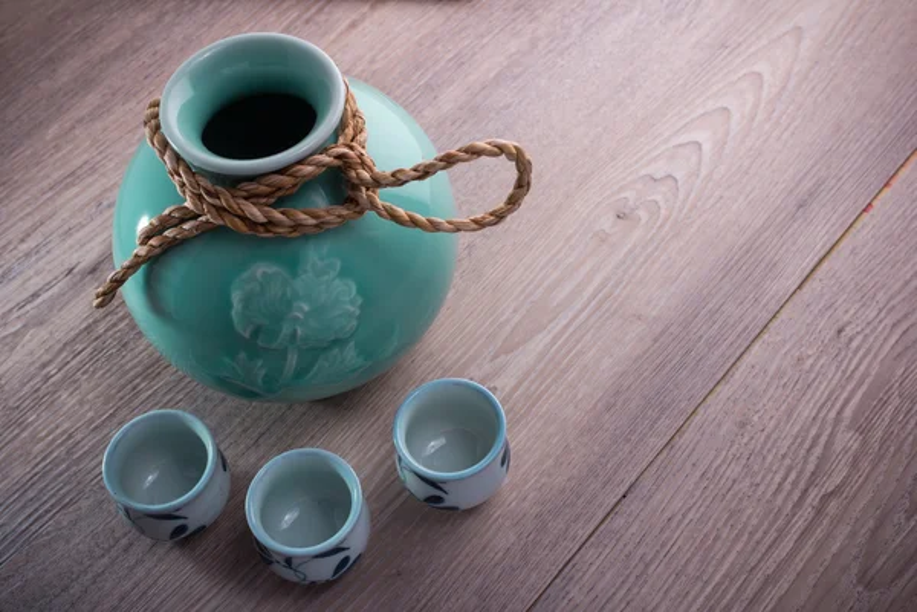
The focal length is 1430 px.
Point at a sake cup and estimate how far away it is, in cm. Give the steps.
Pixel: (307, 516)
Edge pixels: (291, 450), (326, 580)
Span in pixels = sqrt((326 - 291)**2 + (580 - 450)**2) = 135 px
True span ~ 5.2 cm
Distance = focal length * true span / span in pixels = 1430 * 5.2 / 135 = 55.1 cm
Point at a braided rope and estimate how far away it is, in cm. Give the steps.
Pixel: (289, 179)
Edge pixels: (97, 289), (531, 164)
Span in pixels = sqrt((531 - 97)**2 + (289 - 164)**2) = 452 px
True span ~ 15.5 cm
Distance = focal length * true span / span in pixels = 1430 * 15.5 / 452 = 49.0 cm
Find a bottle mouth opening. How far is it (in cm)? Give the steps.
Pixel: (252, 104)
Edge pixels: (162, 124), (343, 84)
Span in pixels = sqrt((343 - 162)**2 + (124 - 84)**2) = 185 px
True span ~ 6.5 cm
Distance = focal length * true span / span in pixels = 1430 * 6.5 / 185 = 50.2 cm
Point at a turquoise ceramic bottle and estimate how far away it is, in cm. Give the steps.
Pixel: (281, 279)
Edge pixels: (239, 37), (318, 395)
Span in pixels = sqrt((318 - 239)**2 + (395 - 37)**2) = 367 px
True span ~ 13.1 cm
Distance = focal length * true span / span in pixels = 1430 * 13.1 / 367 = 51.0 cm
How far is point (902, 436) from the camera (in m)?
0.581
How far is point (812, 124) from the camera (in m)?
0.666
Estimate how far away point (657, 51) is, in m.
0.694
